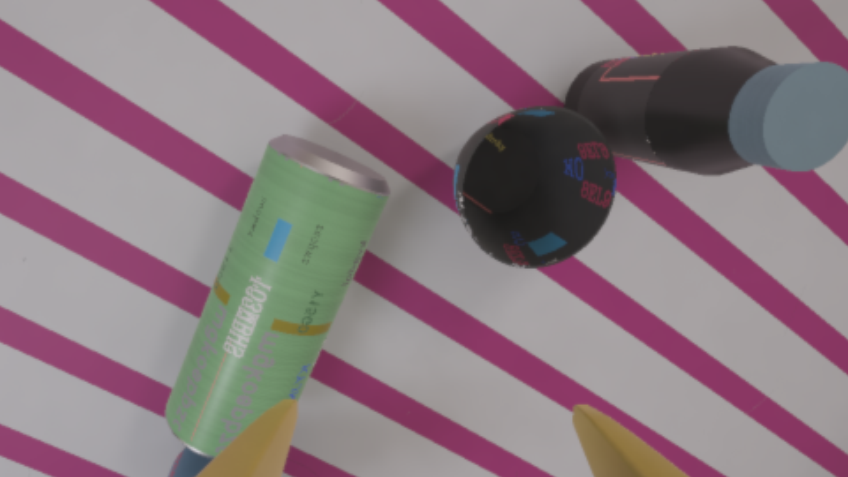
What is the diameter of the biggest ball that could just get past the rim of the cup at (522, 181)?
About 0.06 metres.
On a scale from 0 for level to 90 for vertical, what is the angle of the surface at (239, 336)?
About 20°.
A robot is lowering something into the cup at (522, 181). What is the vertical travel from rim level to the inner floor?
About 0.05 metres.
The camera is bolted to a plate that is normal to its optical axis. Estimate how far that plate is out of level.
About 19°.
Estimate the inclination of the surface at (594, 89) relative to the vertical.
About 0°.
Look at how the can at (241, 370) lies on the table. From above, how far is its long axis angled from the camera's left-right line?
About 65°.
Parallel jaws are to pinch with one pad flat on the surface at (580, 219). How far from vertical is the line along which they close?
About 81°.
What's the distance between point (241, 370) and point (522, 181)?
About 0.15 metres.
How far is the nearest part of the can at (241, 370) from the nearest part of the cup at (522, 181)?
About 0.03 metres.
